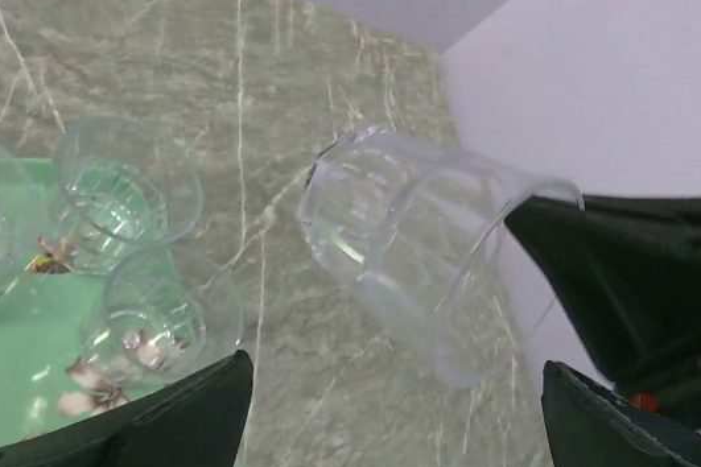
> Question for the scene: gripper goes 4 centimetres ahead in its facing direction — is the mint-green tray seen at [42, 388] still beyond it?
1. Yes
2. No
1
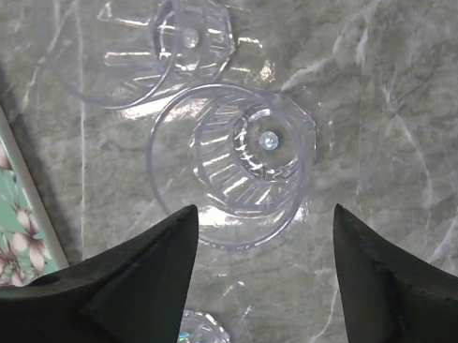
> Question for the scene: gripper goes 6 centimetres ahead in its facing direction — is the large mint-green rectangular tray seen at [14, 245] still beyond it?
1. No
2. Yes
2
